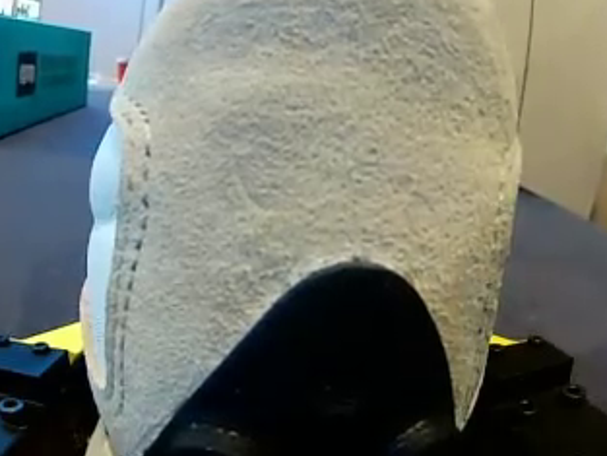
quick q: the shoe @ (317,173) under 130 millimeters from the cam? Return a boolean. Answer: True
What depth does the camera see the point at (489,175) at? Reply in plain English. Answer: 61 millimeters, roughly.
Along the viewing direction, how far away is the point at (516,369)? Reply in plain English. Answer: Estimated at 73 millimeters.
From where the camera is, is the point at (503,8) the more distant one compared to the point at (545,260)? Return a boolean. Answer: True
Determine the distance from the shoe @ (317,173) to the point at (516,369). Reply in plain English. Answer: Best guess: 59 millimeters.
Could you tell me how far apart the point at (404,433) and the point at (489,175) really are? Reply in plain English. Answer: They're about 42 millimeters apart.
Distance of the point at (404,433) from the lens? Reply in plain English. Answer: I'd say 56 millimeters.
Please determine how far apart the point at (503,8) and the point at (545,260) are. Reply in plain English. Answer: Best guess: 2362 millimeters.
